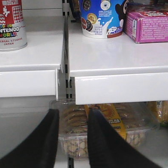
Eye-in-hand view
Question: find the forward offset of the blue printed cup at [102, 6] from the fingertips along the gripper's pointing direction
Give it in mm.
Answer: About 223 mm.

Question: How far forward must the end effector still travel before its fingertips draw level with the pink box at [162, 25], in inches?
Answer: About 7.4 in, forward only.

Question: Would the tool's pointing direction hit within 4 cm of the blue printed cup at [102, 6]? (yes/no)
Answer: No.

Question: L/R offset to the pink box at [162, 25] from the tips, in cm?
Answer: Looks like 12.2 cm to the right.

